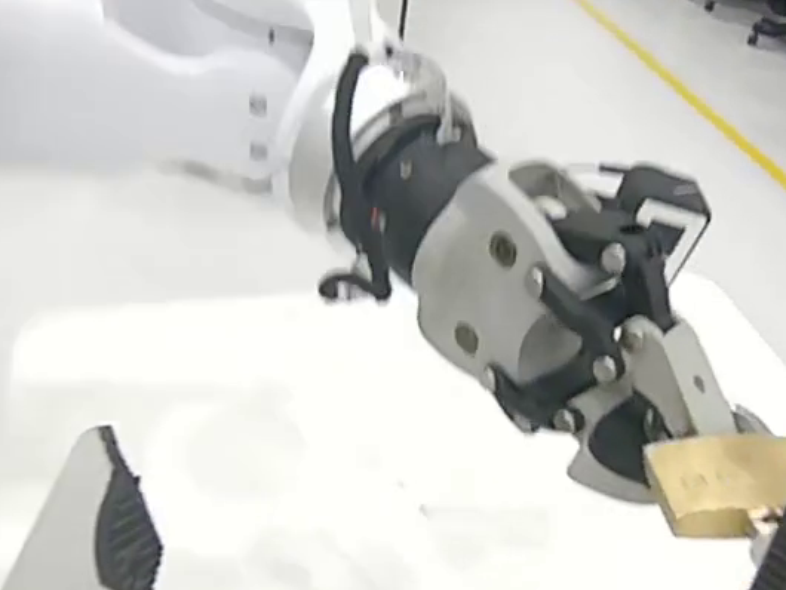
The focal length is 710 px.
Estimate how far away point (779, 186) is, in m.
2.548
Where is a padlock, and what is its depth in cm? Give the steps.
Position in the image: (724, 485)
Edges: (725, 435), (725, 538)
Span in pixels = 538 - 435 = 103 px
Actual span: about 3.0 cm
Distance = focal length * actual span / span in pixels = 710 * 3.0 / 103 = 20.7 cm
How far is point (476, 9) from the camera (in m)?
3.703
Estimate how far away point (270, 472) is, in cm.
45.3
